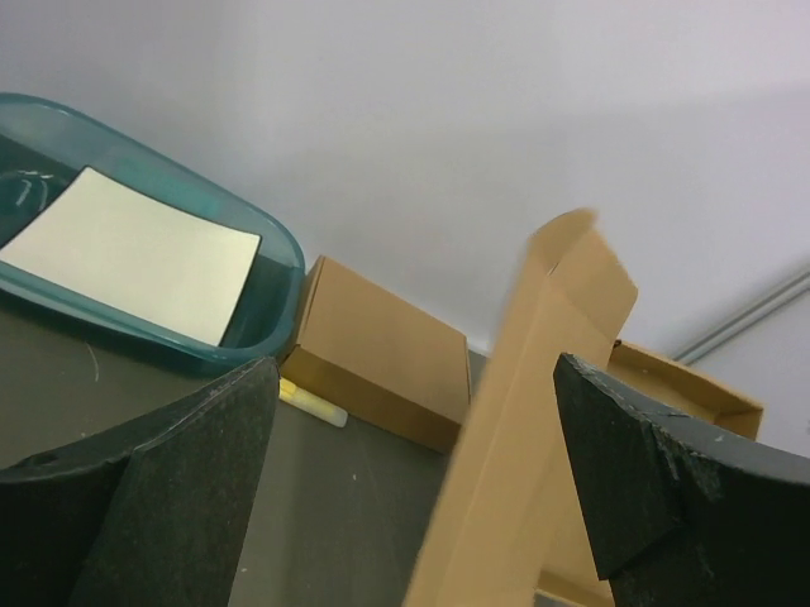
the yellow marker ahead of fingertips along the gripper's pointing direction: 20.2 centimetres
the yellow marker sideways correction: Left: 13.5 centimetres
